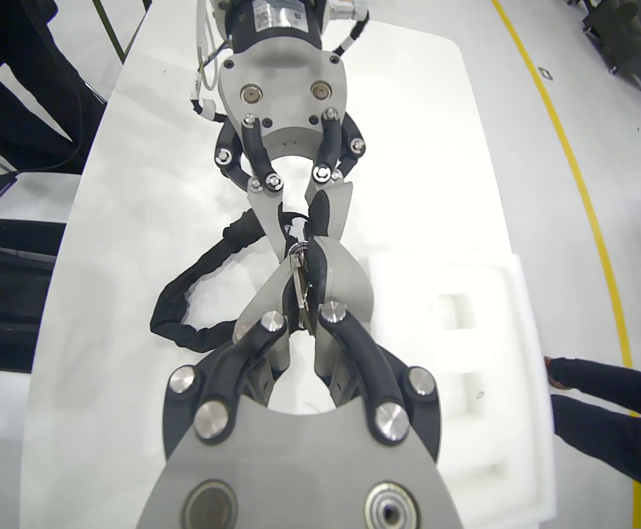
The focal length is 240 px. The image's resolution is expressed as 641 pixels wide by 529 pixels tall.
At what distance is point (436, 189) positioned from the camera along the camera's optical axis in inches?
13.71

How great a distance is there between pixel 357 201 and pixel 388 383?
28.7cm

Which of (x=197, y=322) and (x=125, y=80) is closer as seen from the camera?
(x=197, y=322)

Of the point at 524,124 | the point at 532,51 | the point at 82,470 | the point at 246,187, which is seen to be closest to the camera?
the point at 246,187

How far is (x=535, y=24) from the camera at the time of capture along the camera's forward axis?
190.3cm

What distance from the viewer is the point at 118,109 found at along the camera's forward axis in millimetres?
315

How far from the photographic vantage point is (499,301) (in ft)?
0.913

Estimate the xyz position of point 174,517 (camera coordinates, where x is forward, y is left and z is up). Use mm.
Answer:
(43, 26, -50)

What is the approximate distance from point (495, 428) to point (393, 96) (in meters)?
0.486

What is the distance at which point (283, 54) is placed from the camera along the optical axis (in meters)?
0.128

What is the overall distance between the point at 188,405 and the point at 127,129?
1.265ft

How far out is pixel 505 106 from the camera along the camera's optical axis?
1431 millimetres

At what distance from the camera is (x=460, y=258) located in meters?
0.283

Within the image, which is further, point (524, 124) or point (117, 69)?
point (524, 124)

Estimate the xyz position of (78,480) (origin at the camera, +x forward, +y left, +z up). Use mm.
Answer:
(215, 228, -221)

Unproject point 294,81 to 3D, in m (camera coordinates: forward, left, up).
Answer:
(0.130, 0.007, 0.099)

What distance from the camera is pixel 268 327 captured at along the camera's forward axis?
0.085 metres

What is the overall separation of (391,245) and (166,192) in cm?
29.7

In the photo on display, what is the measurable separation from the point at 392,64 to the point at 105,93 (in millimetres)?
1288

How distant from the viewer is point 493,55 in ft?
5.216

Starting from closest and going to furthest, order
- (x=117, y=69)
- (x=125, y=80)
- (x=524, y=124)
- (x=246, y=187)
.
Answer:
(x=246, y=187) → (x=125, y=80) → (x=117, y=69) → (x=524, y=124)

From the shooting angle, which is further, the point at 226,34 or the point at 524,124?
the point at 524,124

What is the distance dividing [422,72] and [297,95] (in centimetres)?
44.3
